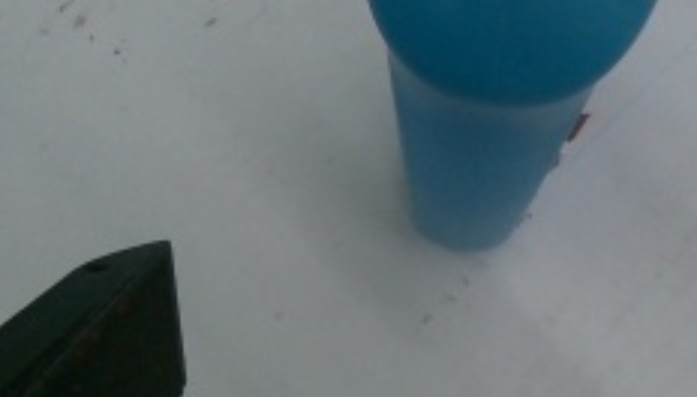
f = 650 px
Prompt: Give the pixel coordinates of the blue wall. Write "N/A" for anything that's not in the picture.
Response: N/A

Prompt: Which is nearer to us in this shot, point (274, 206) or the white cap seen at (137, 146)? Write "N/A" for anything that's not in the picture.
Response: N/A

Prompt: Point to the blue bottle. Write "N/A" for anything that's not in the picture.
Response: (512, 22)

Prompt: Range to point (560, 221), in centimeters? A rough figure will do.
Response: 25 cm.

